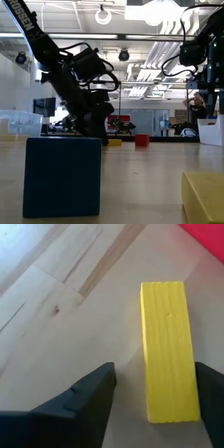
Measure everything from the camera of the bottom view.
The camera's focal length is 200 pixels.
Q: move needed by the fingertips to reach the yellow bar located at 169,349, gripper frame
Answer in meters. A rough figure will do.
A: Right 0.00 meters; up 0.02 meters; back 0.01 meters.
